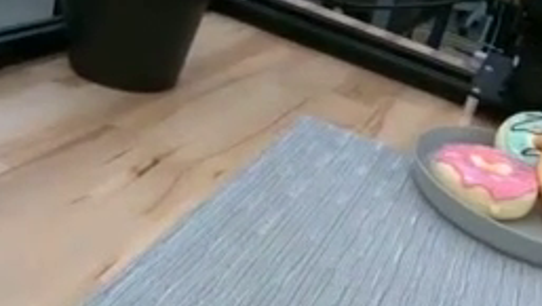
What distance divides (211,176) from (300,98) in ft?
0.628

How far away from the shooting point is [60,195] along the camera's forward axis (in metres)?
0.405

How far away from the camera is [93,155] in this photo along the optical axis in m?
0.456

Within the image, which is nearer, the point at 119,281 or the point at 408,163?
the point at 119,281

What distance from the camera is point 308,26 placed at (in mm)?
790

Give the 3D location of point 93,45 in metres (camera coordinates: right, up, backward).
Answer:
(-0.124, 0.075, -0.538)

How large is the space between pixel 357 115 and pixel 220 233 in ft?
0.856

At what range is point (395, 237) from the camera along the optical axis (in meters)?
0.440

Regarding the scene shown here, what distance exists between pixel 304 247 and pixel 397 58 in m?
0.406

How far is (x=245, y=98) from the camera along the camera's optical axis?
600mm

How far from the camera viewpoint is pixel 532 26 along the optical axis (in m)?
0.675

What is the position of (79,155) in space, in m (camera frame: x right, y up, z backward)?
(-0.115, -0.003, -0.451)

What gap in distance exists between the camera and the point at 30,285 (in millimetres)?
331

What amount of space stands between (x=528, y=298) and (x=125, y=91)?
33.3 cm

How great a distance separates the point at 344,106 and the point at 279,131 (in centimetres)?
10.6

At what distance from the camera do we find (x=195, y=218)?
41.2cm

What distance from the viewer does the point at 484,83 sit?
713mm

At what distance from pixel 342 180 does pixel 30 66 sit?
0.809ft

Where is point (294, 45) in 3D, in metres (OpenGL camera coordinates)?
(0.029, 0.115, -0.769)
